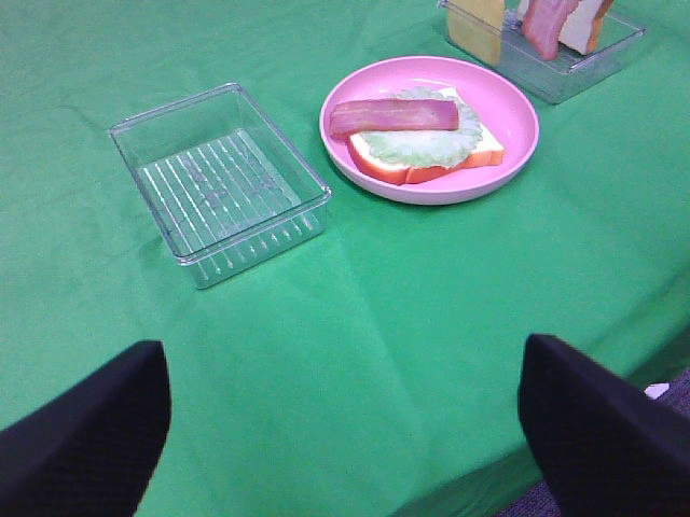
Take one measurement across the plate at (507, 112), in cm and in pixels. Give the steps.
True size ≈ 20.7 cm
Opposite edges: (320, 130), (538, 130)
Apparent size = 538 - 320 = 218 px
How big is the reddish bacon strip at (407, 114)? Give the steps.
True size ≈ 12.5 cm
Opposite edges: (330, 119), (457, 112)
Apparent size = sqrt((457 - 330)^2 + (119 - 112)^2) = 127 px
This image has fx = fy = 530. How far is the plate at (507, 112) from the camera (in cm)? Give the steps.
Depth = focal length * true size / apparent size = 530 * 20.7 / 218 = 50.3 cm
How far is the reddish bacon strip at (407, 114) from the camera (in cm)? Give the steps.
Depth = focal length * true size / apparent size = 530 * 12.5 / 127 = 52.2 cm
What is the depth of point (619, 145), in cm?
53.3
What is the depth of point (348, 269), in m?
0.442
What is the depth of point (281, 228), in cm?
43.3
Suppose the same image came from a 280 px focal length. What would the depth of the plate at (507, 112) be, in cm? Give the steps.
Depth = focal length * true size / apparent size = 280 * 20.7 / 218 = 26.6 cm
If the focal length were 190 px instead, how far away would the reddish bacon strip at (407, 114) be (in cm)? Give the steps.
Depth = focal length * true size / apparent size = 190 * 12.5 / 127 = 18.7 cm
